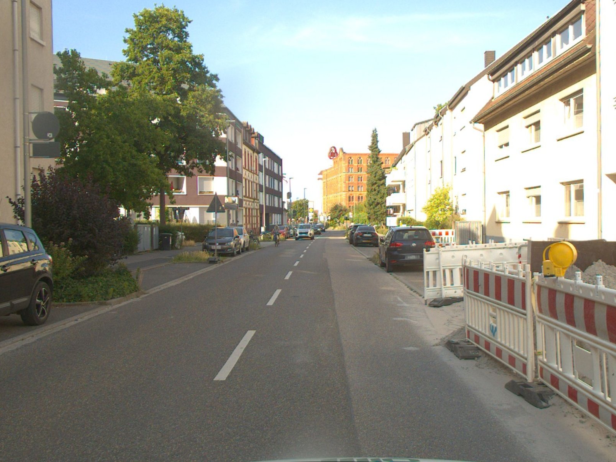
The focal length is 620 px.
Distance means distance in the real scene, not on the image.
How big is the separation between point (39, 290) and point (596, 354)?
8.53 m

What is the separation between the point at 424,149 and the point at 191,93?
2713 cm

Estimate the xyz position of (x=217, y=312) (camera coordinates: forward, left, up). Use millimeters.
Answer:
(11289, 1624, -1401)

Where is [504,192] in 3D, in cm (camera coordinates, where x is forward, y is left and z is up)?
(2787, -895, 166)

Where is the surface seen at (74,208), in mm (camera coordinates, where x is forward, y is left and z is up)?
(14430, 5316, 482)

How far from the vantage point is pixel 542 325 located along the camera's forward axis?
5803mm

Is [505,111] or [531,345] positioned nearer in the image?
[531,345]

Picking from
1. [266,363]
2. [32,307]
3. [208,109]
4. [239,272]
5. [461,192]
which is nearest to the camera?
[266,363]

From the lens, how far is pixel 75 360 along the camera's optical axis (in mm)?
7614

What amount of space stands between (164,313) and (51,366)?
4268 millimetres

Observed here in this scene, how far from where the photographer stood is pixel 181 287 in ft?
55.0

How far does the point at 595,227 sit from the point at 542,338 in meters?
14.3

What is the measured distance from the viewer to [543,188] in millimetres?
22725

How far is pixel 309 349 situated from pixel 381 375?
1.57m

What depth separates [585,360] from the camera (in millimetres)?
4847

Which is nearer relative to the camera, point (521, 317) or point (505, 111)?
point (521, 317)

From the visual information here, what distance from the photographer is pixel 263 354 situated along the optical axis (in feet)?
24.9

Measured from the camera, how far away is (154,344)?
333 inches

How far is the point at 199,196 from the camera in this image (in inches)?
2518

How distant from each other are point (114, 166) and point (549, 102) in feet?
75.3

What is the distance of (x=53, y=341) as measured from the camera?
29.3 feet

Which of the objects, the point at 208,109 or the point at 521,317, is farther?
the point at 208,109

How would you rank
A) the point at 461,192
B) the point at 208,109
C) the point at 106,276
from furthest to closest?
1. the point at 208,109
2. the point at 461,192
3. the point at 106,276
